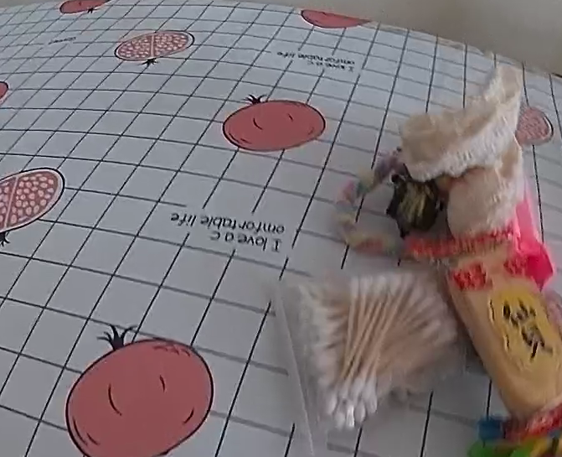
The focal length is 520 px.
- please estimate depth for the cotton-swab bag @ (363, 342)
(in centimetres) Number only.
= 21.3
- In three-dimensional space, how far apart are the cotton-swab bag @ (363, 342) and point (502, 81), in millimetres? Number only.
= 140
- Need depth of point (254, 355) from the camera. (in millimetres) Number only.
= 238
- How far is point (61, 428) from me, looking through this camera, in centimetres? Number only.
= 21.0
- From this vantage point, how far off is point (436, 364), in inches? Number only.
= 8.3
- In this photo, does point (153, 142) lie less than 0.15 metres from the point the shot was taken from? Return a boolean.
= False
